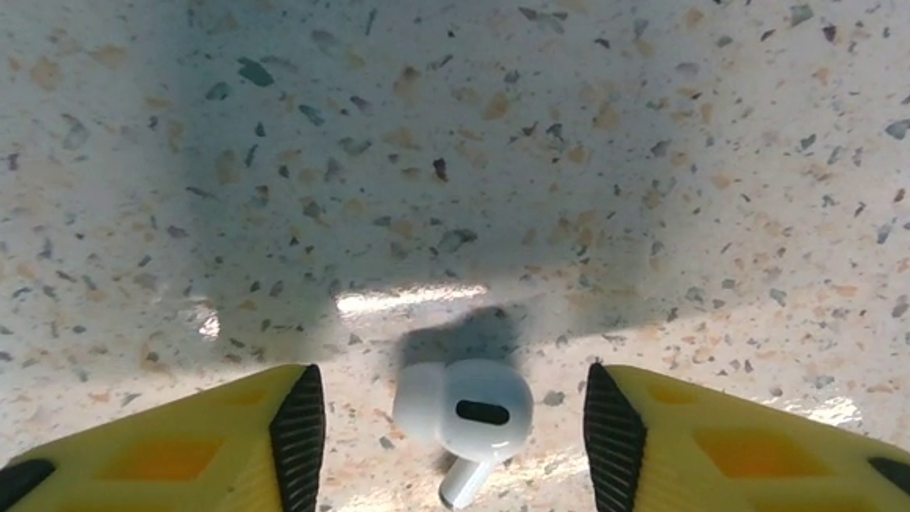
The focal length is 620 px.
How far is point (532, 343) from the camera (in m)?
0.103
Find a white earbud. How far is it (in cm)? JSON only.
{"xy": [473, 405], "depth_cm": 9.6}
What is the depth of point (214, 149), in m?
0.087
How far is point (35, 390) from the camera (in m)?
0.099
